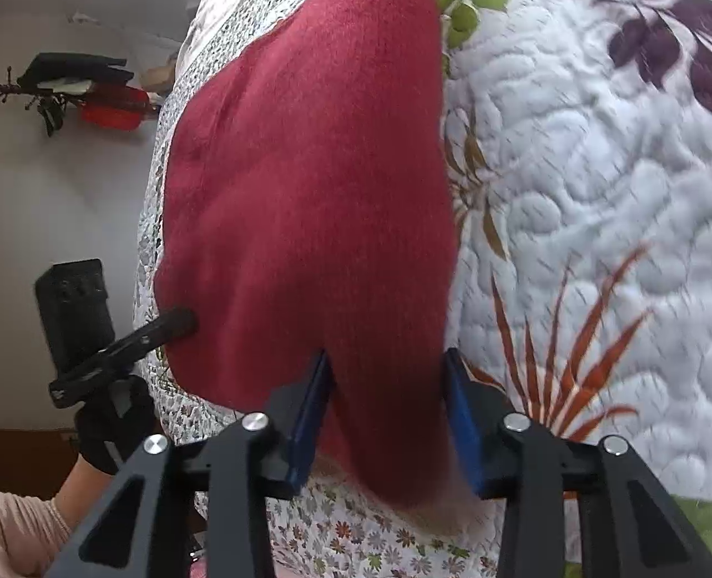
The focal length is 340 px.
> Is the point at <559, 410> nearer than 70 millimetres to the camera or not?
No
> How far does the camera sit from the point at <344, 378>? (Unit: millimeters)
117
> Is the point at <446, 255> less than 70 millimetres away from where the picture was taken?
No
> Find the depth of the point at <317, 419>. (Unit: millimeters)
97
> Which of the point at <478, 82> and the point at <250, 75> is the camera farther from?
point at <250, 75>
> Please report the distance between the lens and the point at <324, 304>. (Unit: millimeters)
118
